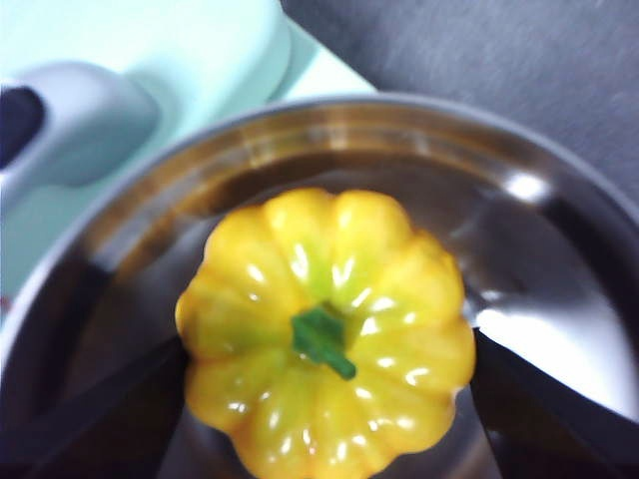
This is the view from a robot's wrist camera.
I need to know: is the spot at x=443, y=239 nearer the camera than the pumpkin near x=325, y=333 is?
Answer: No
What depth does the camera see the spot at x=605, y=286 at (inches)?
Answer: Close to 5.4 inches.
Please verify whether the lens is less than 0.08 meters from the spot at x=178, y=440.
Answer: No
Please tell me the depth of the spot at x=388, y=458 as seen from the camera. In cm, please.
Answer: Looks like 10.1 centimeters.
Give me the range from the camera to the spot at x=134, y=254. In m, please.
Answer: Around 0.114 meters.
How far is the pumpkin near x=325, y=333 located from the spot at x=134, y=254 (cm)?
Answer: They're about 5.3 centimeters apart.
